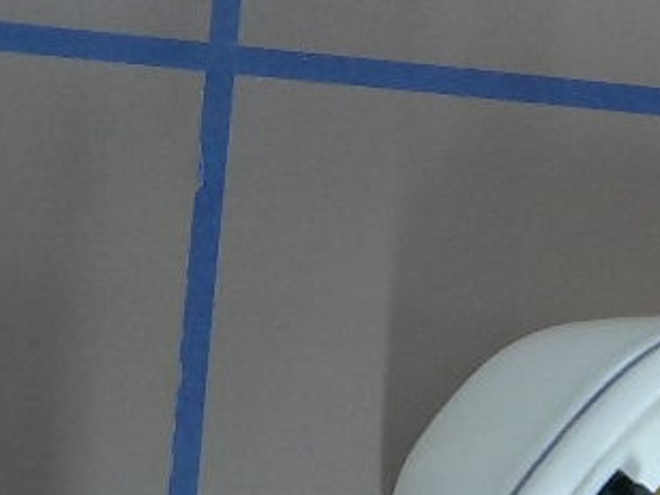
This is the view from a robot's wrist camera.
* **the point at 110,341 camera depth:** 33.4 cm
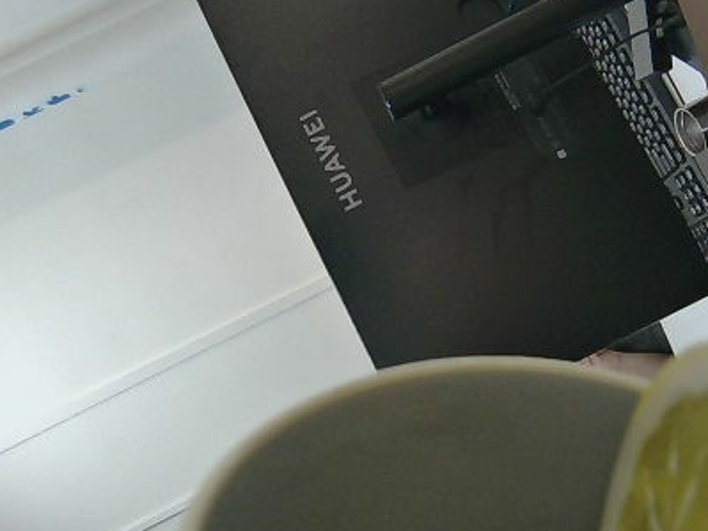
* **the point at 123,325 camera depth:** 251.5 cm
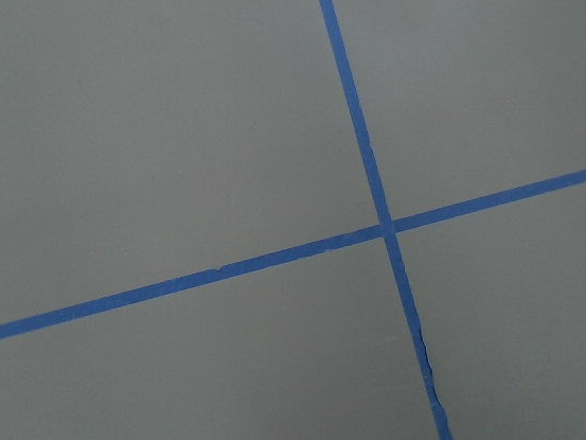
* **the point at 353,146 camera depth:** 38.6 cm
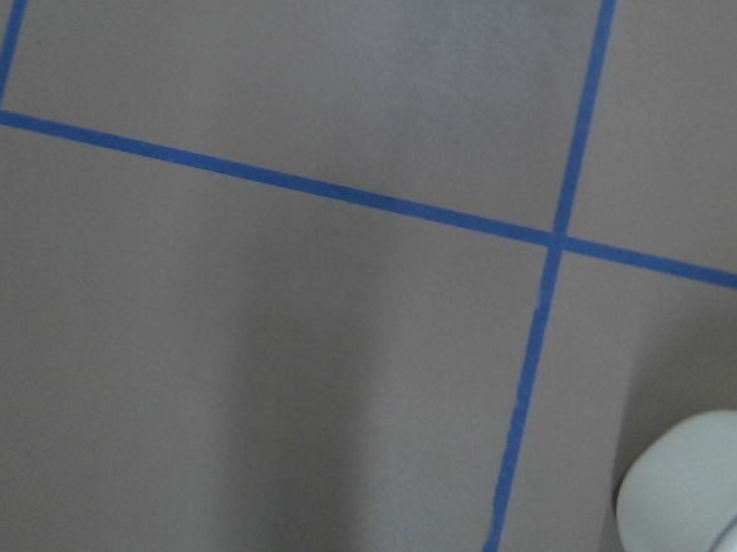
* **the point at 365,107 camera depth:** 39.6 cm
